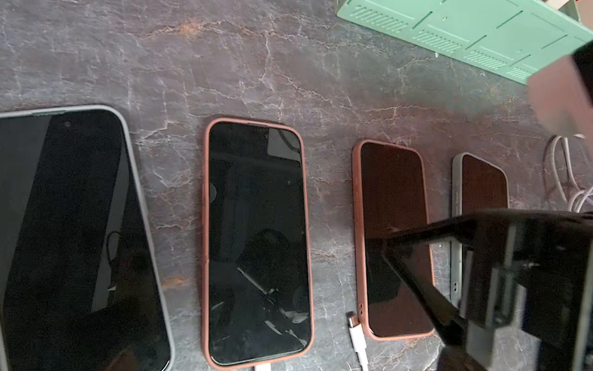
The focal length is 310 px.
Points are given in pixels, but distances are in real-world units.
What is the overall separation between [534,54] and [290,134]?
0.328m

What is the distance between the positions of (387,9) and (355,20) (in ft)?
0.100

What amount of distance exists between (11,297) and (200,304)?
9.2 cm

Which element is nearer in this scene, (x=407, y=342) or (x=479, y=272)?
(x=479, y=272)

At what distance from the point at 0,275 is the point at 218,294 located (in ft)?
0.355

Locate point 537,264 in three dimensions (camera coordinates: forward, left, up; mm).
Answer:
(137, -103, -32)

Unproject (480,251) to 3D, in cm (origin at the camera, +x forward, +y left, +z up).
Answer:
(13.8, -8.0, -2.7)

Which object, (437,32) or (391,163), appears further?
(437,32)

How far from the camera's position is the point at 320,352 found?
0.223 m

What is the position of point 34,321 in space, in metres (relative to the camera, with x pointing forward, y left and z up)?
(0.150, 0.129, -0.063)

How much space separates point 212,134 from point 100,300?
0.112 metres

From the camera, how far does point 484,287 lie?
137mm

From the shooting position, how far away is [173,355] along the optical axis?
0.570ft

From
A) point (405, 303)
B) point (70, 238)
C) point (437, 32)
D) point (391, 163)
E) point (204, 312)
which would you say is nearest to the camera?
point (70, 238)

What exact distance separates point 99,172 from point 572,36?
0.463 metres

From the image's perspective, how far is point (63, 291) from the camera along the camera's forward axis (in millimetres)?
158

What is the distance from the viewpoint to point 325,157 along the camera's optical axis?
0.860 feet

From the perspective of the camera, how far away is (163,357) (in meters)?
0.172

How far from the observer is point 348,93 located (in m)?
0.289

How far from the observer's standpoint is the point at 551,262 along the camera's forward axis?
13.3 centimetres

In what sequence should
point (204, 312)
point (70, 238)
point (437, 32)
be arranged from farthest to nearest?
1. point (437, 32)
2. point (204, 312)
3. point (70, 238)

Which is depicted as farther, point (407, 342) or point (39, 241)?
point (407, 342)

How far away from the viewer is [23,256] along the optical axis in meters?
0.153
